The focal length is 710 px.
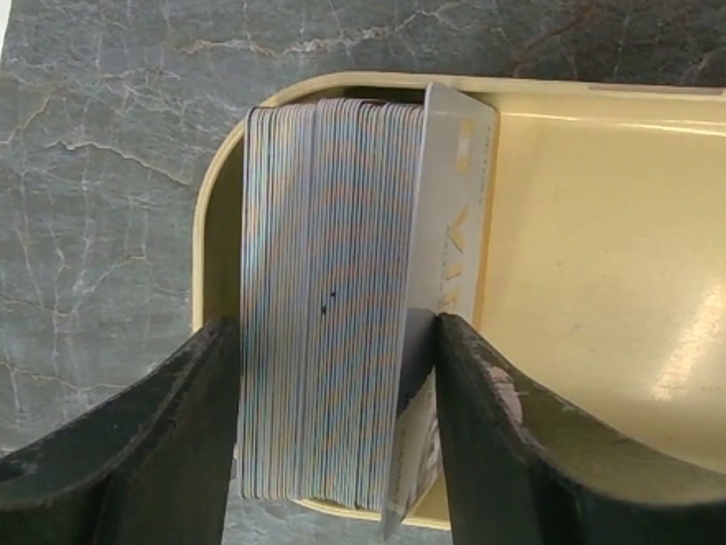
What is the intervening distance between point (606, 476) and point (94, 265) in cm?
18.1

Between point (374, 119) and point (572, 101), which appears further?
point (572, 101)

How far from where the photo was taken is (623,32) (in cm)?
17.6

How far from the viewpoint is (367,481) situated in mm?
147

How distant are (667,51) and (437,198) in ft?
0.263

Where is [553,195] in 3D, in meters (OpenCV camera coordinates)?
(0.049, -0.020, 0.184)

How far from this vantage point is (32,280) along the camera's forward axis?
0.722 ft

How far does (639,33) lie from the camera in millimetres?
175

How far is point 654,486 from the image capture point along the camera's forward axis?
0.212ft

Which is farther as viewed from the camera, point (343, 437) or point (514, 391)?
point (343, 437)

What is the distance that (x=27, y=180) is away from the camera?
0.213m

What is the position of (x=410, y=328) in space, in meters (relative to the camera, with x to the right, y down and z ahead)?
(0.009, 0.011, 0.140)

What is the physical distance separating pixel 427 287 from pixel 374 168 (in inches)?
1.08

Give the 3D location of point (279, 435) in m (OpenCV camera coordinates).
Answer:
(-0.017, 0.033, 0.147)

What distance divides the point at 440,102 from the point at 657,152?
7.2cm

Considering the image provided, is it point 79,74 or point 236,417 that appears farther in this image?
point 79,74

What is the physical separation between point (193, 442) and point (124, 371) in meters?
0.135

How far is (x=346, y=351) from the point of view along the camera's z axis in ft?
0.459

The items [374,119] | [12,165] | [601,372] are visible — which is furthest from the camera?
[12,165]

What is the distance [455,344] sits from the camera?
0.410 ft

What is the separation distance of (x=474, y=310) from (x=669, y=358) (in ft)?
0.170

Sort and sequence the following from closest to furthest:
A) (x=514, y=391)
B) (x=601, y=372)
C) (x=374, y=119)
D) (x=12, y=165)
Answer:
(x=514, y=391), (x=374, y=119), (x=601, y=372), (x=12, y=165)

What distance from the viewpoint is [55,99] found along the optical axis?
0.674 ft
